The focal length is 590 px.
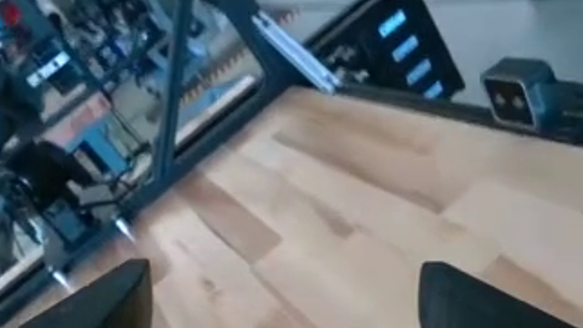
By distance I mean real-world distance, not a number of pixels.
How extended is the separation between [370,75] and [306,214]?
365 millimetres

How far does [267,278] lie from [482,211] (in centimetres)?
18.9

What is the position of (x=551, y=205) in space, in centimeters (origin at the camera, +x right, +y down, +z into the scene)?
(17.1, 2.8, 40.3)

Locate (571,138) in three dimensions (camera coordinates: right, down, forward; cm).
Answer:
(20.0, -1.7, 44.2)

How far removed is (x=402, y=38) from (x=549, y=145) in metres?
0.462

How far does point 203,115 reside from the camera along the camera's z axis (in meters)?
0.887

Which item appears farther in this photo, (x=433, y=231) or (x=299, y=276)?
(x=299, y=276)

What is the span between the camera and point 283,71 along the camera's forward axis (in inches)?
32.72

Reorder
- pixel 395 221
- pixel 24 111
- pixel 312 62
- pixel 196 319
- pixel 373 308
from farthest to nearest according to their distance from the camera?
pixel 312 62 → pixel 24 111 → pixel 196 319 → pixel 395 221 → pixel 373 308

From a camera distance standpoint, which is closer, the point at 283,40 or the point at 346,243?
the point at 346,243

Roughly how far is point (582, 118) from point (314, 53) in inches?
17.70

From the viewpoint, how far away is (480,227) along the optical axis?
0.421 metres

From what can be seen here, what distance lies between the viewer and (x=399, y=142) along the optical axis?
57.0 cm

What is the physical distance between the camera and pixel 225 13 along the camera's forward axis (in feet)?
2.615

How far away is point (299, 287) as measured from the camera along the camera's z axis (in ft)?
1.566

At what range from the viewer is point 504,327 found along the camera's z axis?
0.081 meters

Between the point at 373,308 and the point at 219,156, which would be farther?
the point at 219,156

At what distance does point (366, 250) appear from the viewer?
467mm

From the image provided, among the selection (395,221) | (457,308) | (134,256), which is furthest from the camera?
(134,256)

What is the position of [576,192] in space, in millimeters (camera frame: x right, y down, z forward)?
(185, 20, 399)

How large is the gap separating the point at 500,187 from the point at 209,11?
0.526 meters

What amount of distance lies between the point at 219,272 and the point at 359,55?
1.394 feet

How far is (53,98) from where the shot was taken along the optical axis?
0.629 m
